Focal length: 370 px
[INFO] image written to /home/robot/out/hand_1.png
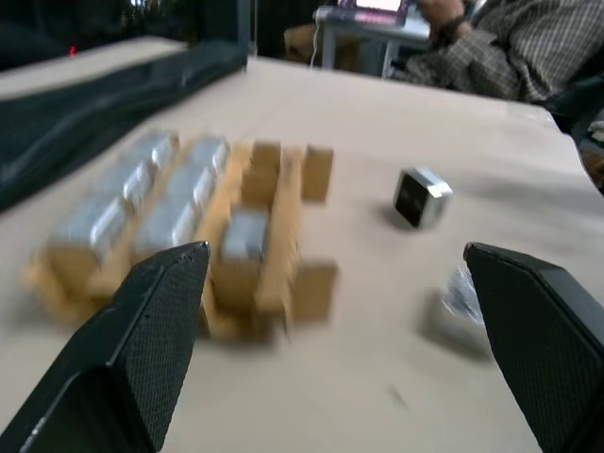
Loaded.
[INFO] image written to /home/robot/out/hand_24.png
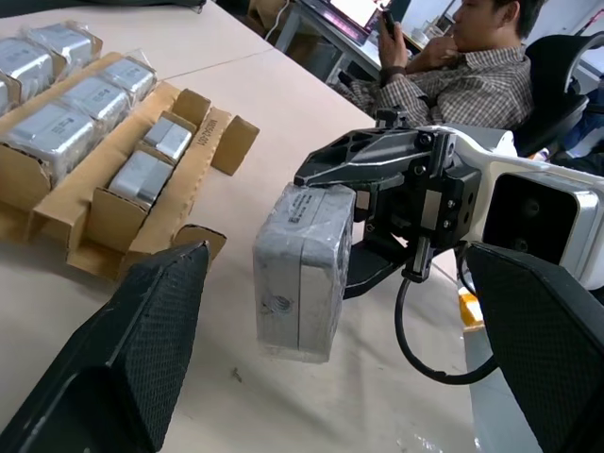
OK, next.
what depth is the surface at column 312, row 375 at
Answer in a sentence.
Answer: In this image, the depth of the surface at column 312, row 375 is roughly 226 mm.
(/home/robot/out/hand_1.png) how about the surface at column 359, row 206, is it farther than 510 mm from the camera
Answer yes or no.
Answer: No.
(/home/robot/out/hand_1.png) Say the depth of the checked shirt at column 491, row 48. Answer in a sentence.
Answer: The camera sees the checked shirt at column 491, row 48 at a depth of 825 mm.
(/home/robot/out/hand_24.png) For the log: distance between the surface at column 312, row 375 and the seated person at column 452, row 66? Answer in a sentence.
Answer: Between the surface at column 312, row 375 and the seated person at column 452, row 66, the distance is 980 mm.
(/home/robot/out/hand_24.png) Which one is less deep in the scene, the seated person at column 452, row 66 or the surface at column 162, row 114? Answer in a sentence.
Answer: Looking at the seated person at column 452, row 66 and the surface at column 162, row 114, the camera sits closer to the surface at column 162, row 114.
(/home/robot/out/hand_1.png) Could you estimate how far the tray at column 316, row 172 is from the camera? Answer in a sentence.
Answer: The distance between the lens and the tray at column 316, row 172 is 316 mm.
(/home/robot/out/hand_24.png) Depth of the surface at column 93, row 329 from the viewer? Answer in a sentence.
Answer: In camera coordinates, the surface at column 93, row 329 has a depth of 61 mm.
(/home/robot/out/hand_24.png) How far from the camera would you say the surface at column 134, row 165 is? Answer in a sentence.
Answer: In camera coordinates, the surface at column 134, row 165 has a depth of 203 mm.
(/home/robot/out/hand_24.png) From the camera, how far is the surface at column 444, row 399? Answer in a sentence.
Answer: As far as I can tell, the surface at column 444, row 399 is 272 mm from the camera.
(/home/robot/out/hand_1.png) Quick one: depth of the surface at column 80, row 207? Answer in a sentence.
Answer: The photo places the surface at column 80, row 207 at a depth of 221 mm.
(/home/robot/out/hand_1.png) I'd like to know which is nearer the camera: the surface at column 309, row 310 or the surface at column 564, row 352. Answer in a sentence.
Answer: Of the surface at column 309, row 310 and the surface at column 564, row 352, the lower depth value goes to the surface at column 564, row 352.
